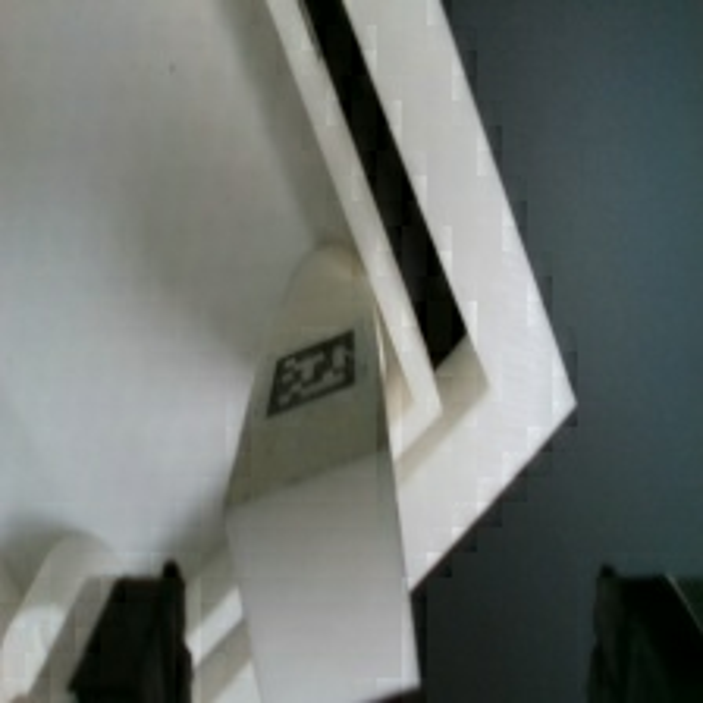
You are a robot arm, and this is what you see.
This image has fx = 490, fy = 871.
(1) Checking: how far is the spot at (597, 318) from the spot at (17, 164)? Answer in inches. A rough figure will do.
Solution: ~8 inches
(2) Tell me the distance between the camera and the spot at (651, 387). Answer in inches. A rough figure will do.
Solution: ~7 inches
(3) please estimate depth for the spot at (299, 657)
Answer in inches. A rough figure will do.
Solution: ~3 inches
(4) what depth is the spot at (384, 447) at
Answer in inches. A rough figure will do.
Solution: ~3 inches
(5) Which is nearer to the camera, would you say: the spot at (334, 346) or the spot at (17, 164)?
Solution: the spot at (334, 346)
